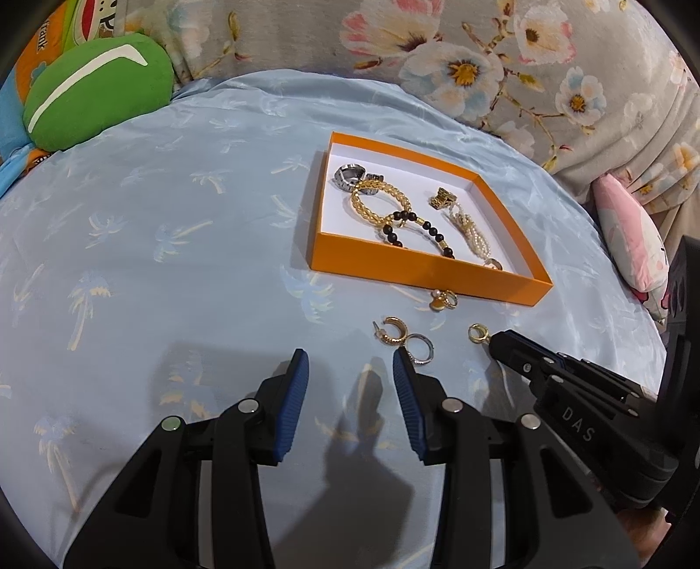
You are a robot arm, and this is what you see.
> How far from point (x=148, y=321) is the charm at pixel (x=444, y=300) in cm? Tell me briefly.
19.1 centimeters
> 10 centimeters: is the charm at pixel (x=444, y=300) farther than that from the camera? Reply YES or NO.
YES
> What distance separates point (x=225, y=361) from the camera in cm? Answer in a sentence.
I'd say 12.0 centimeters.
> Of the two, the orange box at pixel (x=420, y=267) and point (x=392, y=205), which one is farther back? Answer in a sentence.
My answer is point (x=392, y=205).
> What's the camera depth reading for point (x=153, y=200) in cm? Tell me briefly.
About 18.3 centimeters from the camera.
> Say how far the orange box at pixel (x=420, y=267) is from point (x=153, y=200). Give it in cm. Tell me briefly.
approx 22.9 centimeters
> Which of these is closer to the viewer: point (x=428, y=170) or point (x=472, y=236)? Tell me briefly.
Closer: point (x=472, y=236)
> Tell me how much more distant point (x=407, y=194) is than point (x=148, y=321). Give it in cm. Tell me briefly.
16.5 centimeters, approximately.
